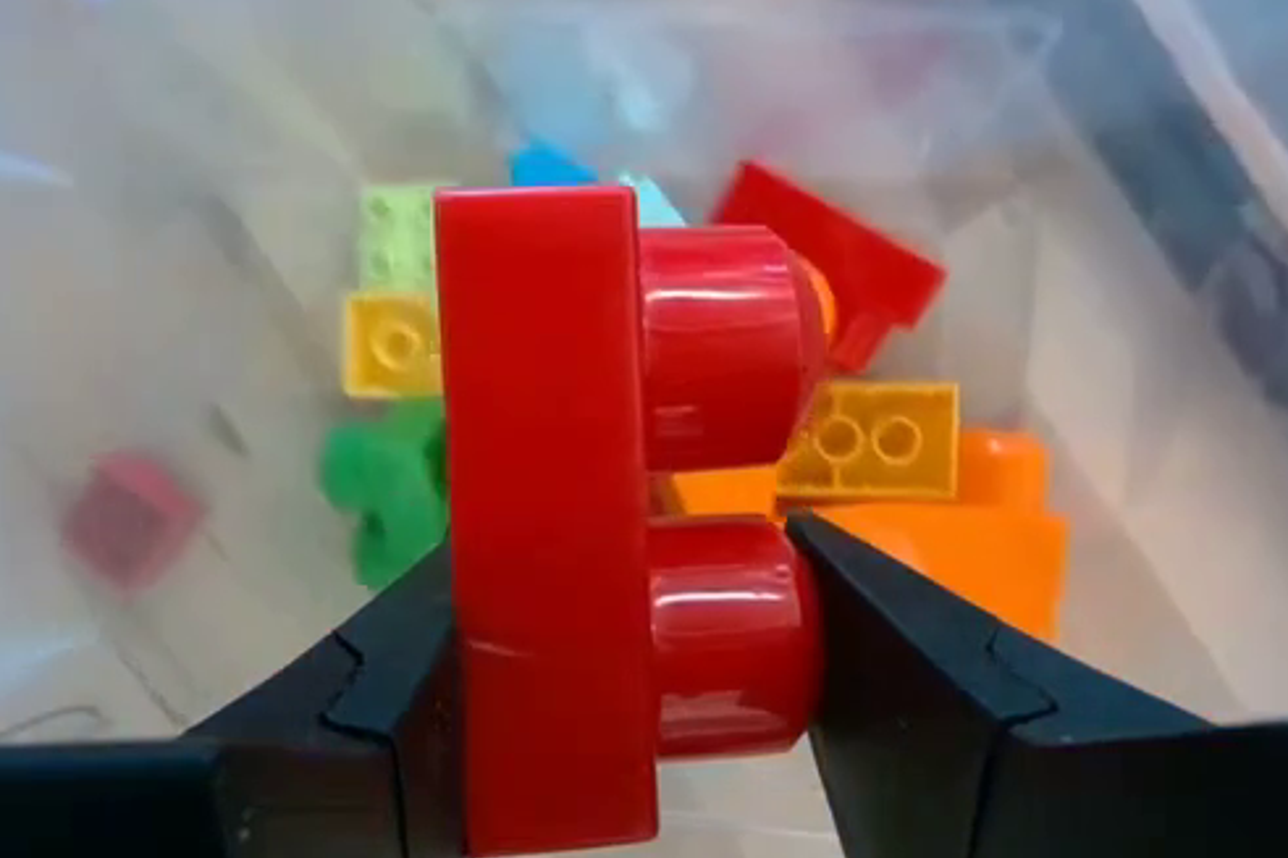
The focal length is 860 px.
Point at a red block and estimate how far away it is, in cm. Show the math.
Location: (132, 520)
Endpoints: (97, 570), (164, 469)
Size in pixels = sqrt((164 - 97)^2 + (570 - 469)^2) = 121 px
Physical size ≈ 3.8 cm
Distance = focal length * physical size / size in pixels = 860 * 3.8 / 121 = 27.0 cm
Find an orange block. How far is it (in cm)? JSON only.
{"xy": [987, 549], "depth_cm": 23.4}
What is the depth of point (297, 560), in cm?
29.5
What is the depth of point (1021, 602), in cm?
23.4
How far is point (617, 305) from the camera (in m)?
0.08
